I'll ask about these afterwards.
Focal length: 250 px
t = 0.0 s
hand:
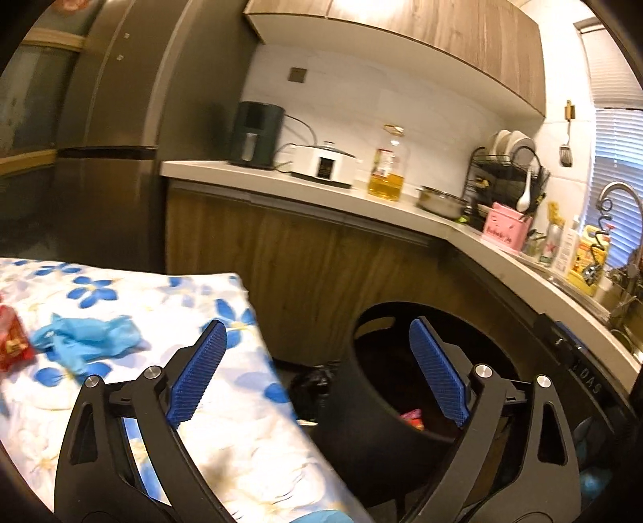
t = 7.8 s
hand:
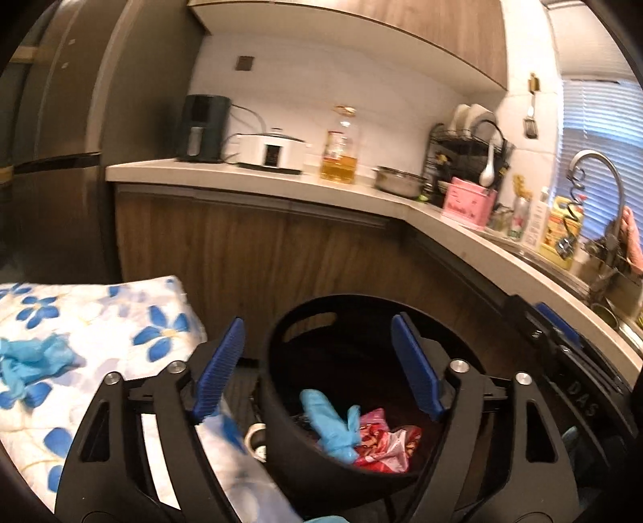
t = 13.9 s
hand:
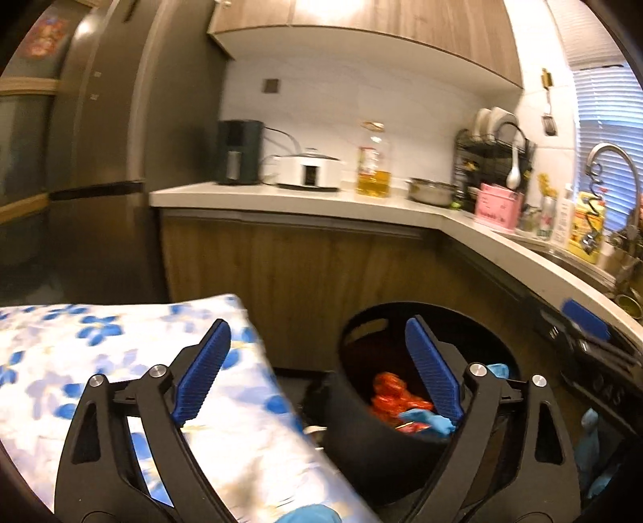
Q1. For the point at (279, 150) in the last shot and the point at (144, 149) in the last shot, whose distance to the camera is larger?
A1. point at (279, 150) in the last shot

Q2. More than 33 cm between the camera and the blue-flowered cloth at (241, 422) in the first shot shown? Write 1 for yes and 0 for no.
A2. 0

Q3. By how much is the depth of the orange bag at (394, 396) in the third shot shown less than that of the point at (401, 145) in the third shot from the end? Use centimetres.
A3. 63.7

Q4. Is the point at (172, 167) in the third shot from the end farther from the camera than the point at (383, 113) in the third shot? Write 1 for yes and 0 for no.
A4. 0

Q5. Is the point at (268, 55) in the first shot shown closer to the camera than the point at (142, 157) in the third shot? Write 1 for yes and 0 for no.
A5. 0

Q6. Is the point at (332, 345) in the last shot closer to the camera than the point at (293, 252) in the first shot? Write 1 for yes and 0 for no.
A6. 0

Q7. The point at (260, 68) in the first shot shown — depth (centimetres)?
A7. 102.4

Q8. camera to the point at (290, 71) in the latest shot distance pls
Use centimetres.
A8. 103.5

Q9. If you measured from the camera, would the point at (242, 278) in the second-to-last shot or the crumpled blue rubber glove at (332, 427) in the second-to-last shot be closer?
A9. crumpled blue rubber glove at (332, 427) in the second-to-last shot

